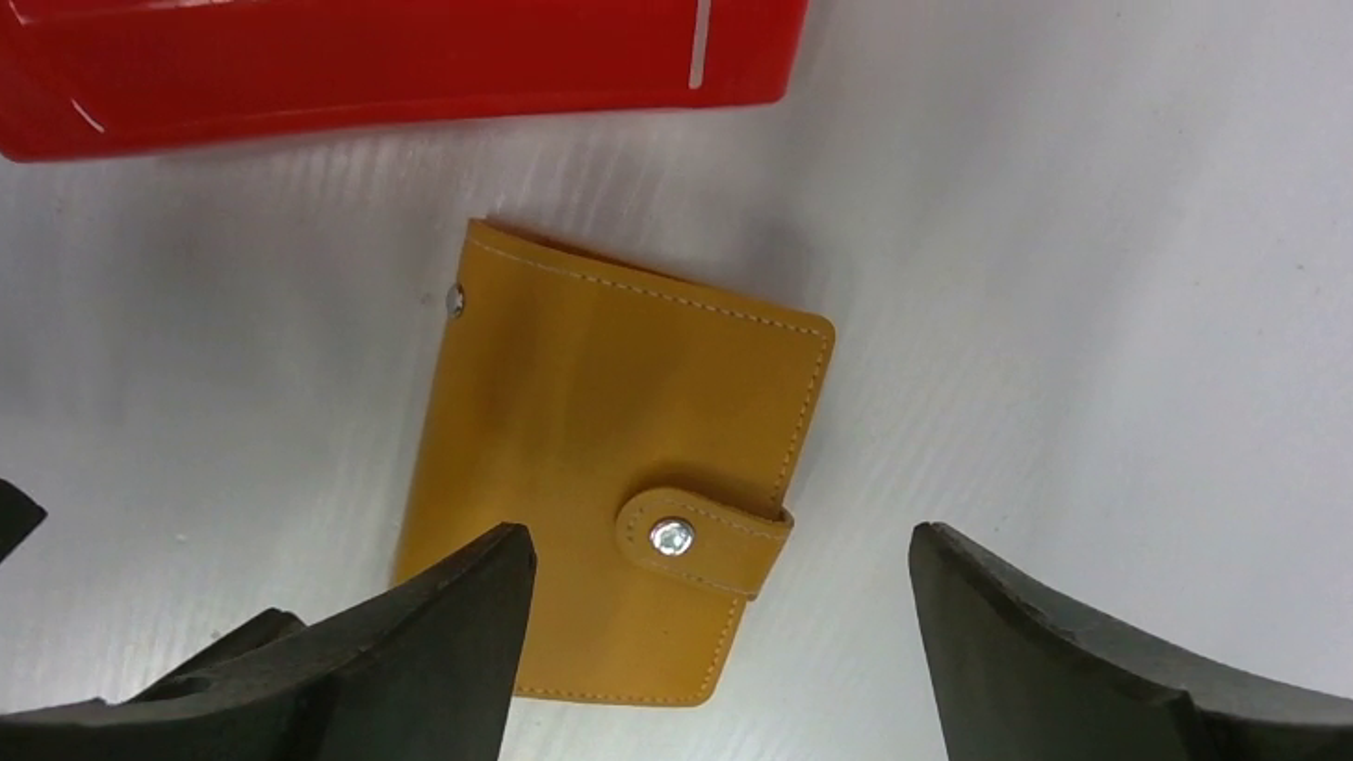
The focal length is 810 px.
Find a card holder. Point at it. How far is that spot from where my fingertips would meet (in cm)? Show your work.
Where the fingertips would meet: at (718, 539), depth ≈ 15.0 cm
Card holder: at (624, 390), depth ≈ 16.2 cm
Forward = object depth − fingertip depth = 16.2 − 15.0 = 1.2 cm
Right of the fingertips ≈ -1.9 cm
Down from the fingertips ≈ -2.8 cm
Straight-line distance = √(forward² + right² + down²) = √(1.2² + (-1.9)² + (-2.8)²) = 3.6 cm
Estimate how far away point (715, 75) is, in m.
0.128
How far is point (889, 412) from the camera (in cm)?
19.3
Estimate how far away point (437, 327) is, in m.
0.168
